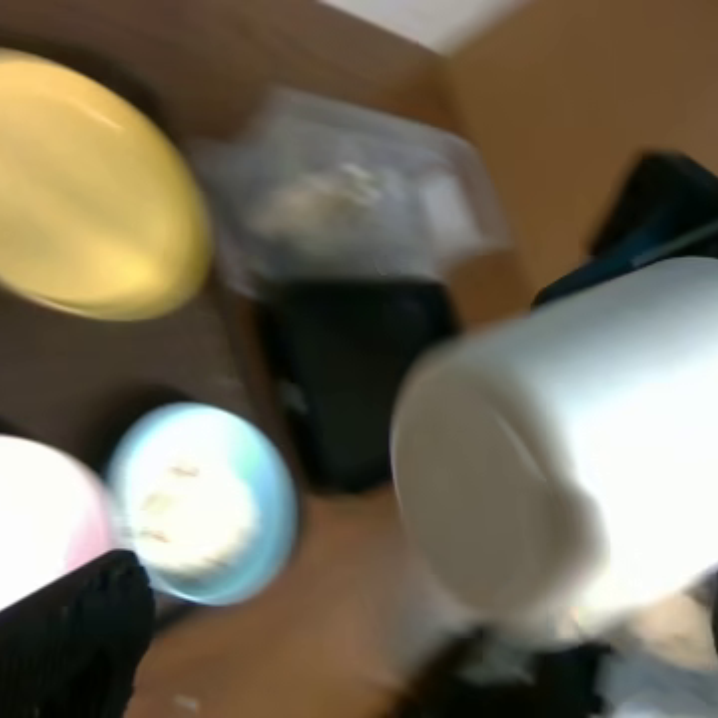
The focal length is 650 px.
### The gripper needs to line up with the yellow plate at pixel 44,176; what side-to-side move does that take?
24.9 cm to the left

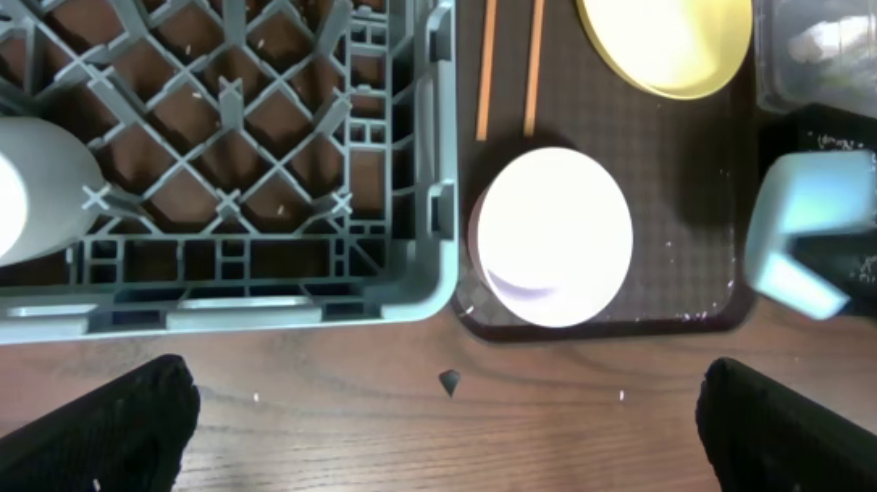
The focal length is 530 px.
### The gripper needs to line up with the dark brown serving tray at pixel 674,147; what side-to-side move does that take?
20.2 cm to the right

